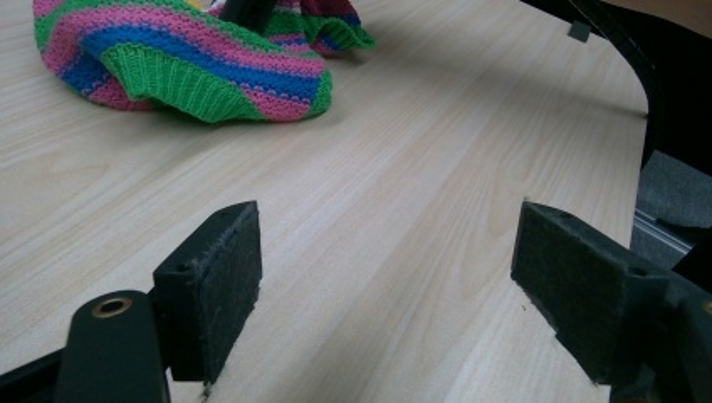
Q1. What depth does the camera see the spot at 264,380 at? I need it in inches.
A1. 5.0

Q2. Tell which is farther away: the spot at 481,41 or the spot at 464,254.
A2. spot at 481,41

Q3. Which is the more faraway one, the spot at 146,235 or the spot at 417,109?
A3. spot at 417,109

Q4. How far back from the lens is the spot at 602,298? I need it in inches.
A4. 2.8

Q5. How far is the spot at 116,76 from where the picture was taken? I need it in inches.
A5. 6.5

